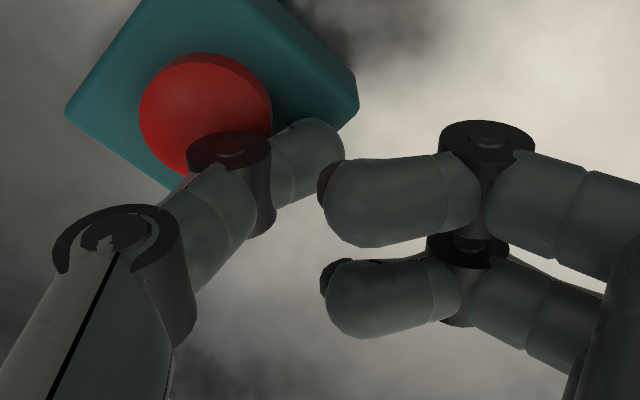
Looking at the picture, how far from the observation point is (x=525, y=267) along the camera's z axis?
9.4 centimetres

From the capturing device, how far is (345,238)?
85 millimetres

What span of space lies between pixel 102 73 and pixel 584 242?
110 millimetres

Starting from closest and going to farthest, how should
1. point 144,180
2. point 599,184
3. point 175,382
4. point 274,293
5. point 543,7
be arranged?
point 599,184
point 543,7
point 144,180
point 274,293
point 175,382

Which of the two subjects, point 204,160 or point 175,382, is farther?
point 175,382

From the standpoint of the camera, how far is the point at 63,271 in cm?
7.7

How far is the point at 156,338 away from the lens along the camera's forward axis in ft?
0.24

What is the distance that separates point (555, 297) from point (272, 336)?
0.14 meters

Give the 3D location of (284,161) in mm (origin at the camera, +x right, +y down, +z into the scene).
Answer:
(-8, -8, 111)

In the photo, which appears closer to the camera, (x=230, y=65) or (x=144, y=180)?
(x=230, y=65)

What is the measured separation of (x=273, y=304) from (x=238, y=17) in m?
0.12

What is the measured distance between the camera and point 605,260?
0.07 m

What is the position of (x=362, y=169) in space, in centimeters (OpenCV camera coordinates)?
(0.7, -0.5, 8.2)

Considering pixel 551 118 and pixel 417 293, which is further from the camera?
pixel 551 118

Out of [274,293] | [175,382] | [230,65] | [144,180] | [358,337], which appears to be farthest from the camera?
[175,382]

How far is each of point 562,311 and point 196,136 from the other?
86 mm

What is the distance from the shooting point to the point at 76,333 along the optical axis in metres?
0.07

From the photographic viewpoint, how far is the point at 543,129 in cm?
15.9

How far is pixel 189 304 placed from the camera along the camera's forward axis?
0.09 metres

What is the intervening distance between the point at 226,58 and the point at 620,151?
0.13 m

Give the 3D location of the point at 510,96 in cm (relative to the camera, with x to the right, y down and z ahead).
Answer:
(5.7, -3.1, 15.3)

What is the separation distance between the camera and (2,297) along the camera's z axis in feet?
0.65

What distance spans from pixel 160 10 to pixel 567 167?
0.09m
